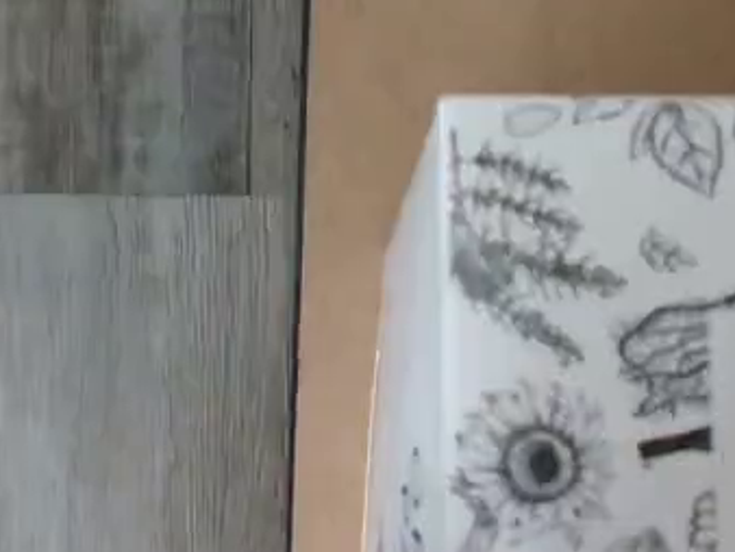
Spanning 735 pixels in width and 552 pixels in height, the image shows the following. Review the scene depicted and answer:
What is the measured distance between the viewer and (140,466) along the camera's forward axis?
0.375 meters

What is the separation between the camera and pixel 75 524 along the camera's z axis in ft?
1.223

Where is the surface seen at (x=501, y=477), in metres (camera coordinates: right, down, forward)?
(0.012, 0.019, 0.123)

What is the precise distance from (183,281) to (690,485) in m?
0.272

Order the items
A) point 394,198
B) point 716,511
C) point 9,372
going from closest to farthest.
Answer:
point 716,511 → point 394,198 → point 9,372

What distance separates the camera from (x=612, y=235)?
0.124m

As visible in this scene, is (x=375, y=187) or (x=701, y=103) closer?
(x=701, y=103)

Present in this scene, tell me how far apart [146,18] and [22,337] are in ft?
0.327

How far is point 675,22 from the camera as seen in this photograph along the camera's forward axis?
1.026 feet

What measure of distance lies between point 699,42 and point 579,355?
8.22 inches

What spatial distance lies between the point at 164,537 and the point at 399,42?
0.158 meters

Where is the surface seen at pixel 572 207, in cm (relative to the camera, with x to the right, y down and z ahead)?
(2.0, -0.7, 12.5)

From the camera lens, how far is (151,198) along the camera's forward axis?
380mm

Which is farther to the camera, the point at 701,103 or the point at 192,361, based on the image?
the point at 192,361

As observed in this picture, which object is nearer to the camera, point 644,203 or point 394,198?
point 644,203

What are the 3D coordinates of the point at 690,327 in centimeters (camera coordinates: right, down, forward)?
(3.0, 0.5, 12.2)

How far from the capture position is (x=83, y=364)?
37.6 cm

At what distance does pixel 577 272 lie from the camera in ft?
0.406

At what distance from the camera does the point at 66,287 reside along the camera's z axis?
37.7 cm

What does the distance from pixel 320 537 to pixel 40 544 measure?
0.107 metres

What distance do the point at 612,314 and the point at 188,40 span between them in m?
0.281

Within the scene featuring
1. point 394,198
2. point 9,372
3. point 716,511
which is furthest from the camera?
point 9,372

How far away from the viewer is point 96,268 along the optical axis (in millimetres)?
378
